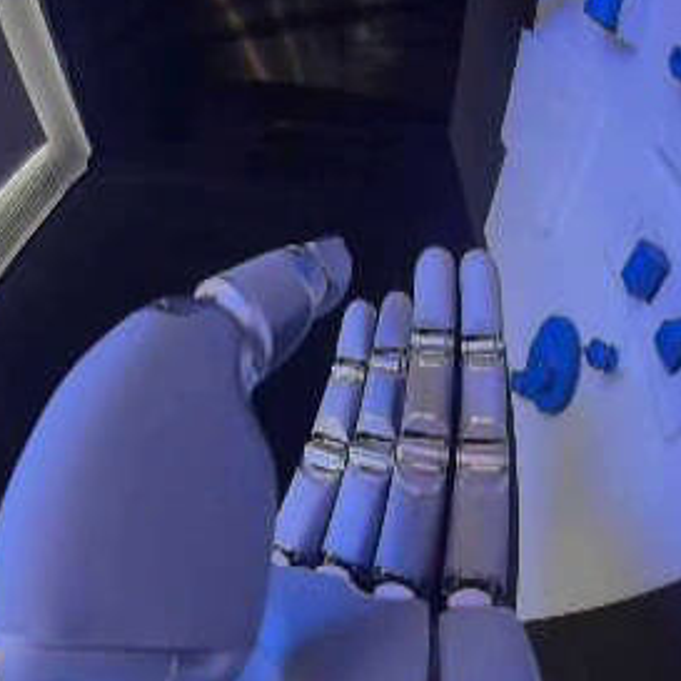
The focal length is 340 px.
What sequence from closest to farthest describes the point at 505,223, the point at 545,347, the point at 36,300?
the point at 545,347, the point at 505,223, the point at 36,300

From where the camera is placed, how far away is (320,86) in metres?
1.183

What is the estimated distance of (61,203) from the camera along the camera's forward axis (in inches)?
47.56

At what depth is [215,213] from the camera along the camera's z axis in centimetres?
106.8

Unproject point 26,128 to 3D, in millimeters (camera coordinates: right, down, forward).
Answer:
(-1400, -861, 987)

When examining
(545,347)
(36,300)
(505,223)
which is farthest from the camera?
(36,300)

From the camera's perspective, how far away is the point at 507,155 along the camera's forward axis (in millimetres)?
356

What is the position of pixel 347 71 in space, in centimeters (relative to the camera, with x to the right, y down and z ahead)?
(7.0, -81.7, 115.1)

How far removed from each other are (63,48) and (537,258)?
2.072 metres

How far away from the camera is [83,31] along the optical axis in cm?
106.9

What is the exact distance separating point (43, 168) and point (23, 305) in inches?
25.80

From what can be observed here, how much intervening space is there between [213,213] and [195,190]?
0.513ft

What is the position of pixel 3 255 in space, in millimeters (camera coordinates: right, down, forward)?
(-1490, -351, 982)

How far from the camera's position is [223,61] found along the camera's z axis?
1.159 metres

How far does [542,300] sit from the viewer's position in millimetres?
280

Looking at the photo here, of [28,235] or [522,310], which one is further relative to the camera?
[28,235]

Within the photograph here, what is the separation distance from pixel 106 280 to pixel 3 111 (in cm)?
94.9

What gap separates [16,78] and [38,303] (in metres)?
0.937

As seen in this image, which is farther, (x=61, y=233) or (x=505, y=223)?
(x=61, y=233)

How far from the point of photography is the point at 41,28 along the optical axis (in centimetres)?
91.3

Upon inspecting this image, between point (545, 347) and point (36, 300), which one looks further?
point (36, 300)

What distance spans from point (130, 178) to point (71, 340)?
0.711m

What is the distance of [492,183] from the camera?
422 mm
